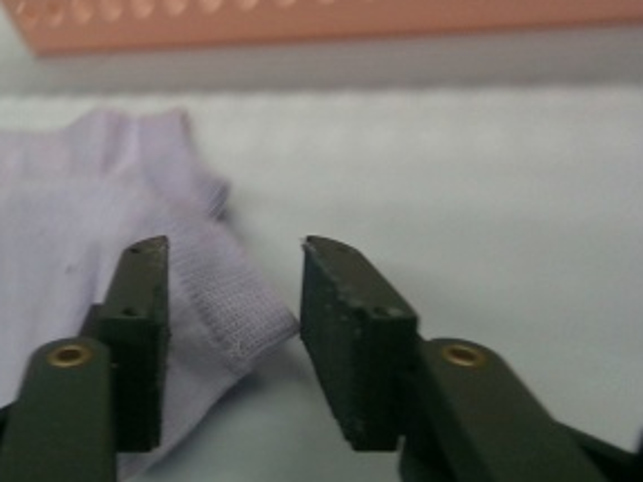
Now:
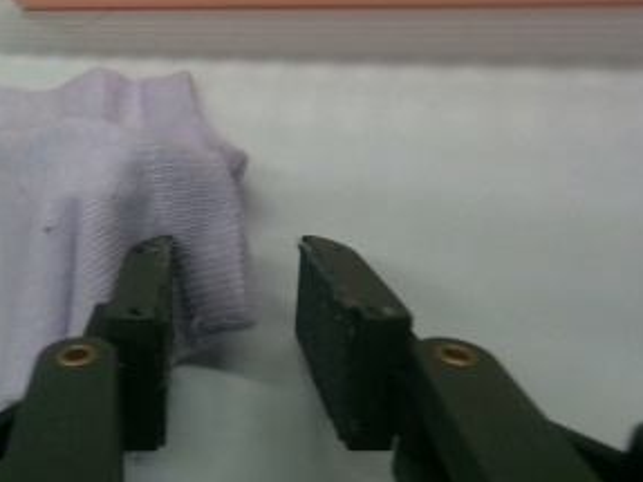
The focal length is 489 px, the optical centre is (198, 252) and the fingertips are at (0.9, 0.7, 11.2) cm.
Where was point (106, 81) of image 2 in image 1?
[107, 121]
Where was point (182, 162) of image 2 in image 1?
[171, 191]
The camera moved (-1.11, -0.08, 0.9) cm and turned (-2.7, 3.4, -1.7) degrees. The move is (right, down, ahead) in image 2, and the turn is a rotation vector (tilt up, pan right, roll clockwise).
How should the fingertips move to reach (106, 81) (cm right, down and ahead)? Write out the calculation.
Match in image 1: (107, 121)
Lens distortion: small
With the camera's turn undone = (107, 121) rotated by (2.7, -3.4, 1.7) degrees = (79, 91)
Parallax in x = 79 - 106 = -27 px
Pixels from centre = 79 - 198 = -119 px
Depth = (focal length * move right - pixels from centre * move ahead) / parallax = (489 * (-1.11) - (-119) * 0.9) / (-27) = (-542.79 - (-107.1)) / (-27) = -435.69 / (-27) = 16.1 cm
Right of the camera = (x - centre x) * depth / focal length = (106 - 198) * 16.1 / 489 = -3.0 cm
Down from the camera = (y - centre y) * depth / focal length = (81 - 252) * 16.1 / 489 = -5.6 cm
Offset = (right, down, depth) - fingertips = (-3.0, -5.6, 16.1) - (0.9, 0.7, 11.2) = (-3.9, -6.3, 4.9) cm
Between the fingers? no
